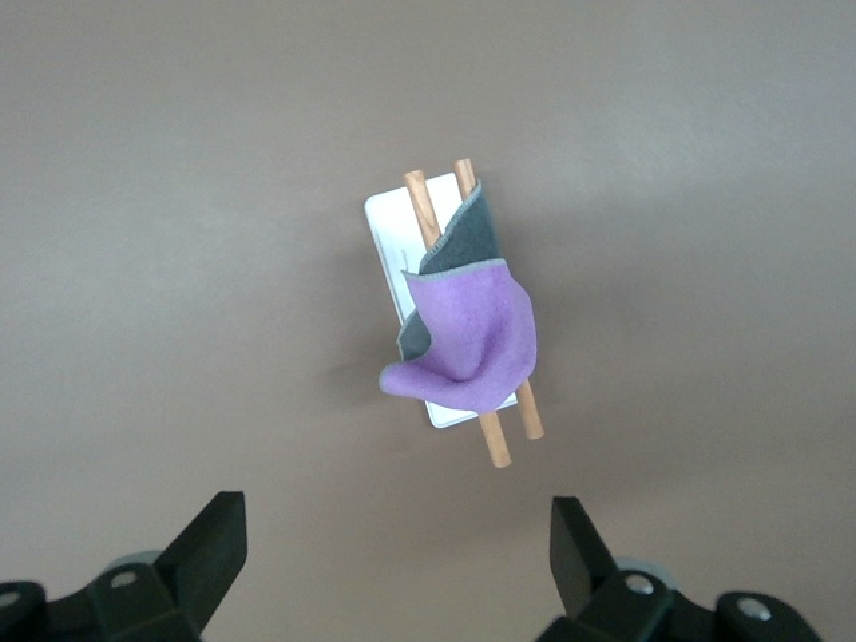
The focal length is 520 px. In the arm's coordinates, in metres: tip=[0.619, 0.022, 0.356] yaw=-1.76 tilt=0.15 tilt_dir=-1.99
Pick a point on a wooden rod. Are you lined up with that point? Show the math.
Wooden rod: pixel (415, 179)
Spot straight below the gripper: (370, 347)
Offset right in the image ≈ 0.033 m
Offset up in the image ≈ 0.142 m
Image right, in the arm's axes = (cos(yaw), sin(yaw)) = (cos(-1.76), sin(-1.76)) = (-0.188, -0.982)
Image up, in the arm's axes = (-sin(yaw), cos(yaw)) = (0.982, -0.188)
Move = offset right × image right + offset up × image up = 0.033 × (-0.188, -0.982) + 0.142 × (0.982, -0.188) = (0.133, -0.059) m
New position = tip + move = (0.619, 0.022) + (0.133, -0.059) = (0.752, -0.037) m
Length of the move = √(0.133² + (-0.059)²) = 0.145 m
Lined up (within 0.02 m)? 0.145 ≥ 0.02, so no
